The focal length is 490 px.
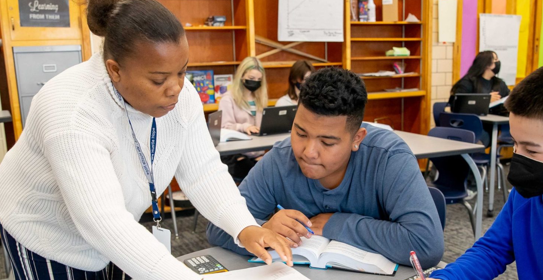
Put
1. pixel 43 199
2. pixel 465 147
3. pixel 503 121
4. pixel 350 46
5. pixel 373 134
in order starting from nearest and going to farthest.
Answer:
pixel 43 199 < pixel 373 134 < pixel 465 147 < pixel 503 121 < pixel 350 46

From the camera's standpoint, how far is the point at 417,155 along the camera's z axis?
257 centimetres

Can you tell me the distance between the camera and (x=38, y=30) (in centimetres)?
386

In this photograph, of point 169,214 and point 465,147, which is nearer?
point 465,147

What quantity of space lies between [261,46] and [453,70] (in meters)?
2.33

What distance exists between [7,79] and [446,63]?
14.5 feet

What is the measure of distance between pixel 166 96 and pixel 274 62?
13.5 feet

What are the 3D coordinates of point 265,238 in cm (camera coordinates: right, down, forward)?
(-1, 23, 115)

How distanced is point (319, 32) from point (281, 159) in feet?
12.1

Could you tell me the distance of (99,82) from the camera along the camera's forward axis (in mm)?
1092

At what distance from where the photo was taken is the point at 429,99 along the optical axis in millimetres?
5595

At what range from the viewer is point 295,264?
1.24 metres

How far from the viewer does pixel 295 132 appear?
1396 millimetres

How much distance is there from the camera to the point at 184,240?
3.59m

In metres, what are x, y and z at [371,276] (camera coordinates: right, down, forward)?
(0.24, 0.33, 1.16)

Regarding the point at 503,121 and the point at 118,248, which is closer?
the point at 118,248

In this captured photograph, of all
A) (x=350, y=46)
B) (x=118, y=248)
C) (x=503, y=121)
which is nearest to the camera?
(x=118, y=248)

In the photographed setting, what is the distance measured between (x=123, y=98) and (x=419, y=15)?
16.5ft

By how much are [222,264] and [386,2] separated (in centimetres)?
475

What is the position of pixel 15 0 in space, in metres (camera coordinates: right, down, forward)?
(-1.86, -1.02, 3.78)

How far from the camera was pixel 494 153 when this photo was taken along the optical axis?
402 centimetres

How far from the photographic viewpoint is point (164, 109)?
1097 millimetres

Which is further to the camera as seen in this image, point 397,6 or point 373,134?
point 397,6
